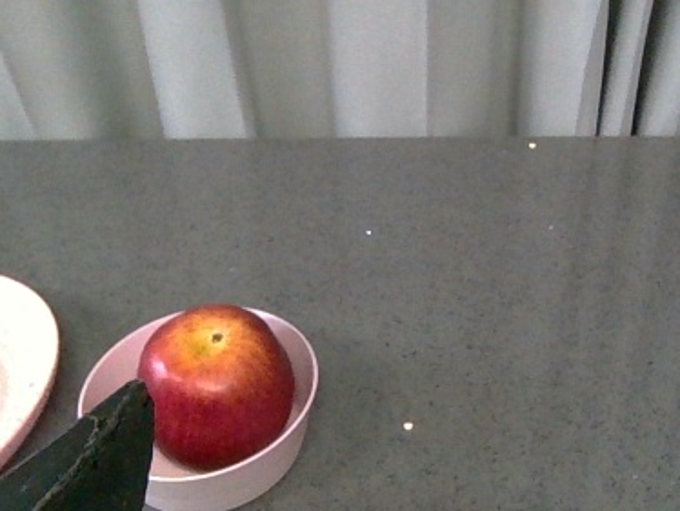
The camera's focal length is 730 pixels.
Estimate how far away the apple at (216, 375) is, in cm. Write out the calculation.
True size ~ 7.8 cm
Opposite edges: (198, 308), (239, 461)
Size in pixels = sqrt((239 - 198)**2 + (461 - 308)**2) = 158 px
Distance = focal length * true size / size in pixels = 730 * 7.8 / 158 = 36.0 cm
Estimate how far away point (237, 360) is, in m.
0.345
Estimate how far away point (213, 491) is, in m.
0.345
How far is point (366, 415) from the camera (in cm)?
40.9
